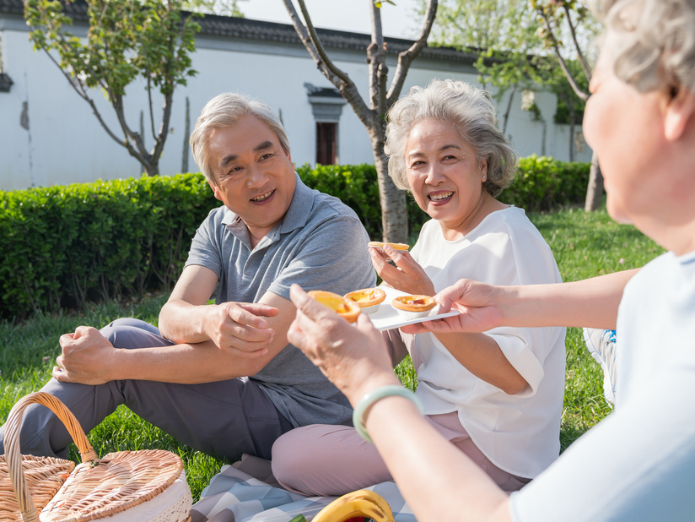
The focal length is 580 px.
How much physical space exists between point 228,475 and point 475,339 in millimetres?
1460

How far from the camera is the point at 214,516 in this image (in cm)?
252

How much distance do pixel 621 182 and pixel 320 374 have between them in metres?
2.02

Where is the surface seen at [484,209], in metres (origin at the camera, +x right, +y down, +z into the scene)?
(0.61, -0.23, 2.64)

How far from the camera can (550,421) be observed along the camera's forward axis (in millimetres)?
2441

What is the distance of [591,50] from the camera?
1237 mm

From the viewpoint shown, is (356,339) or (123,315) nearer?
(356,339)

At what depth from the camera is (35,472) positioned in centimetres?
227

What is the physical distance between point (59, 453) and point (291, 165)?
5.95 feet

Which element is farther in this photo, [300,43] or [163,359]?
[300,43]

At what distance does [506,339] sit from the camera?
7.07 ft

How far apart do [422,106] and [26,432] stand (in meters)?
2.33

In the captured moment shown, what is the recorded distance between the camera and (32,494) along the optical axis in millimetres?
2147

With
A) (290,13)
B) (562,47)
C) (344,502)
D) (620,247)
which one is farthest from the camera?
(562,47)

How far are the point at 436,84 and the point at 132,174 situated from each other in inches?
587

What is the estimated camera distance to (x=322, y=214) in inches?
109

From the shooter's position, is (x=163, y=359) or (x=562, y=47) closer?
(x=163, y=359)

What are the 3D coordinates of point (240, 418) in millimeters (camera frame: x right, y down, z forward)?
(-516, 759, 2781)

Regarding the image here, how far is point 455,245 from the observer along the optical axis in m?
2.59

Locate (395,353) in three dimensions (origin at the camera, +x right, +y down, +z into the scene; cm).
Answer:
(24, 46, 293)

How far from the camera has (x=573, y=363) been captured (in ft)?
13.5

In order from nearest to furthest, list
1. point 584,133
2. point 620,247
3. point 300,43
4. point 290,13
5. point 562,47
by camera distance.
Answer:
point 584,133 → point 290,13 → point 620,247 → point 562,47 → point 300,43

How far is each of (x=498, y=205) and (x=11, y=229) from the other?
16.3 feet
